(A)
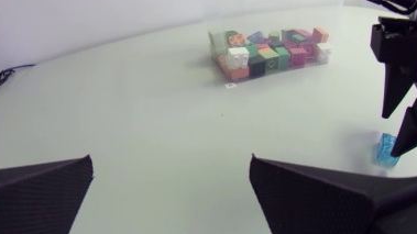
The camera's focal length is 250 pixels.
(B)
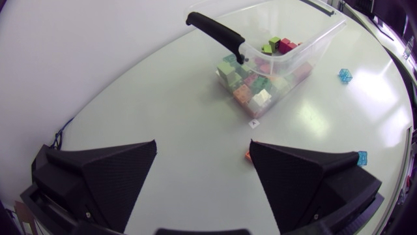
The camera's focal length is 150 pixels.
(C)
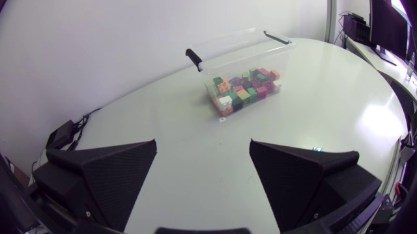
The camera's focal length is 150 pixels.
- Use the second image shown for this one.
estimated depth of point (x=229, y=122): 28.4 cm
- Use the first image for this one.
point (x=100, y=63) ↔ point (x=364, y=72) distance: 60.4 cm
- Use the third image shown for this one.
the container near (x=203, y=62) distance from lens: 31.2 cm
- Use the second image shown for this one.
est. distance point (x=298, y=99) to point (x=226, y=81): 16.5 cm
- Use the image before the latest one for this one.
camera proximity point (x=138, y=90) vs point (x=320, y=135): point (x=320, y=135)
